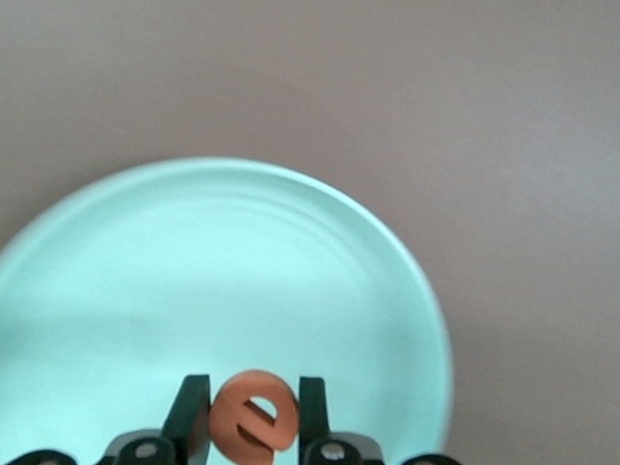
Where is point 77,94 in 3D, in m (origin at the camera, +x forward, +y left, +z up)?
(0.215, 0.093, 0.055)

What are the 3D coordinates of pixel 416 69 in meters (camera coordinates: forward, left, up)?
(0.244, -0.047, 0.073)

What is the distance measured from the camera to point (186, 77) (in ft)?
0.732

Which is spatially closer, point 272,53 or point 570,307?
point 272,53

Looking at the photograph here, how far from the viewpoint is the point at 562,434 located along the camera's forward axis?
0.288 metres

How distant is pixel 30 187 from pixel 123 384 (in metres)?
0.089

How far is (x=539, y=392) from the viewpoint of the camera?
281mm

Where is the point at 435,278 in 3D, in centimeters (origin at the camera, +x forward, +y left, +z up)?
(26.0, -5.8, -2.1)

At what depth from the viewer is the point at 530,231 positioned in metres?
0.268

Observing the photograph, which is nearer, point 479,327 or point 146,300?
point 146,300

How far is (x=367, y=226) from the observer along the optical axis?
0.737 ft

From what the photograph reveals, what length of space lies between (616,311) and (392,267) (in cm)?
13.5

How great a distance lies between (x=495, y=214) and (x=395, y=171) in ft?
0.178

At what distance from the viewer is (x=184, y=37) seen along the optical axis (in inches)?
8.68

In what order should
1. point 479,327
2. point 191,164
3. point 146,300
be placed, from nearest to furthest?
point 191,164 < point 146,300 < point 479,327

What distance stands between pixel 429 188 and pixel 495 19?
8.2cm

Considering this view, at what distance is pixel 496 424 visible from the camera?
27.8 centimetres

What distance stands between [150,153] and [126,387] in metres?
0.098

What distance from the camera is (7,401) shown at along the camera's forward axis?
8.56 inches

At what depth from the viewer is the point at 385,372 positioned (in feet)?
0.817

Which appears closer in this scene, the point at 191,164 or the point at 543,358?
the point at 191,164

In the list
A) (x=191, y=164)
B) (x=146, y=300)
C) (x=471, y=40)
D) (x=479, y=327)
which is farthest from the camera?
(x=479, y=327)

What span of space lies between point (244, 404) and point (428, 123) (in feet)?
0.513
